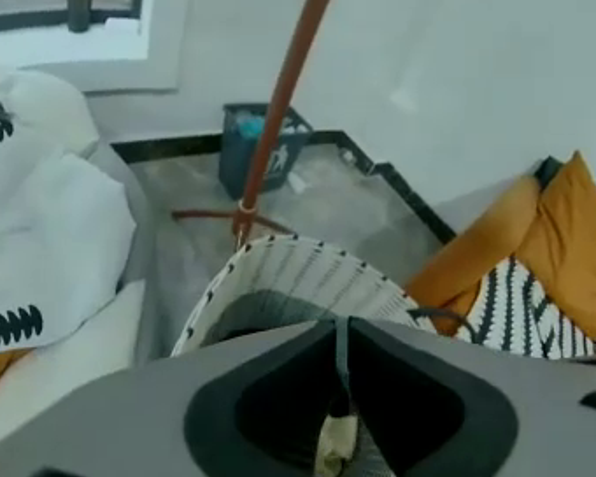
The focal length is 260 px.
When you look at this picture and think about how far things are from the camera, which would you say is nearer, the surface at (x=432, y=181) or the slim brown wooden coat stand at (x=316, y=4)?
slim brown wooden coat stand at (x=316, y=4)

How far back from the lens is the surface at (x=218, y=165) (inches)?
38.8

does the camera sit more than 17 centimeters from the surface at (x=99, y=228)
yes

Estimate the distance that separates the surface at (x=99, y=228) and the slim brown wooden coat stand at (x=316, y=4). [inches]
18.0

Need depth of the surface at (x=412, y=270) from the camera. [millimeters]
1018

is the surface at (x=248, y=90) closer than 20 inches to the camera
no

